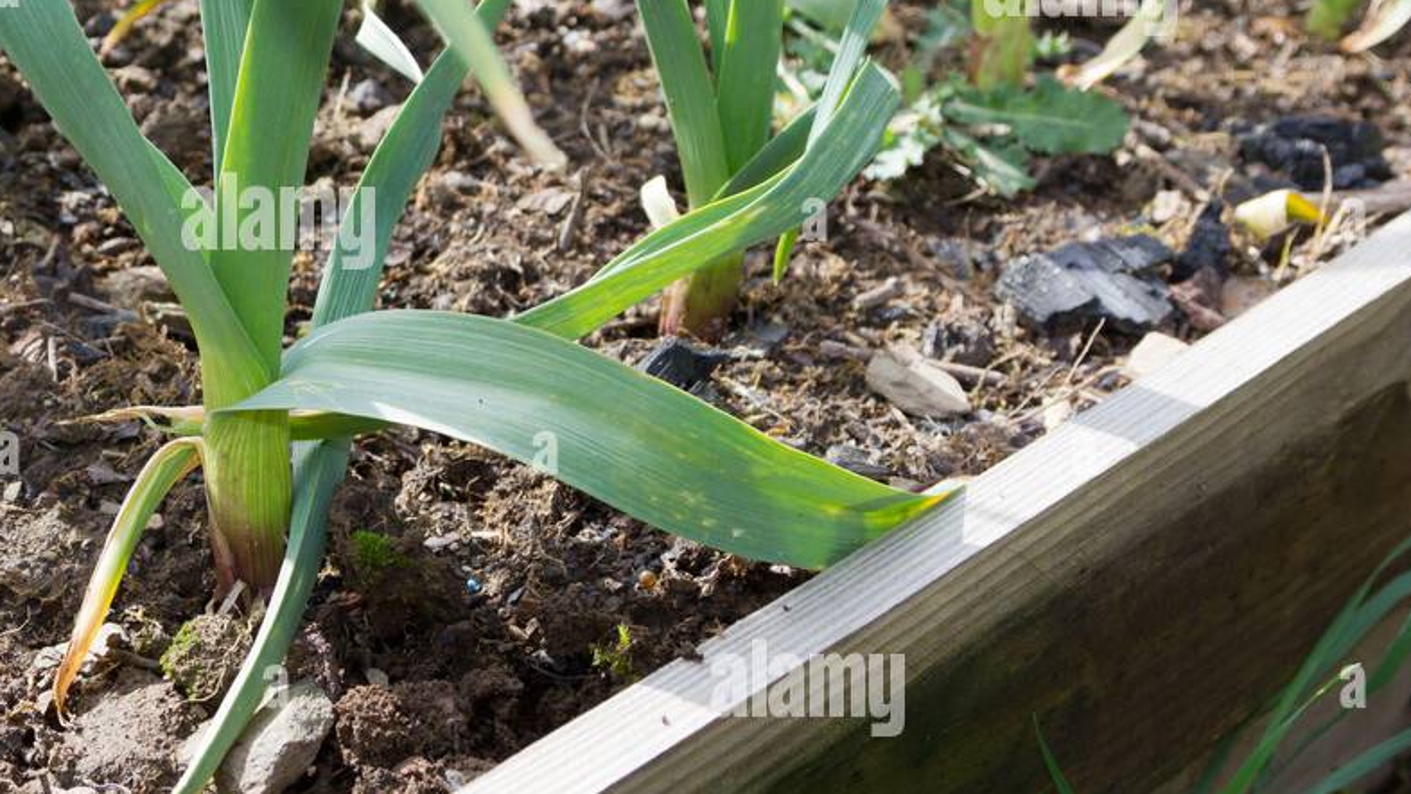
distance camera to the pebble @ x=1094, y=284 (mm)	942
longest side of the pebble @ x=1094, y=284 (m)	0.050
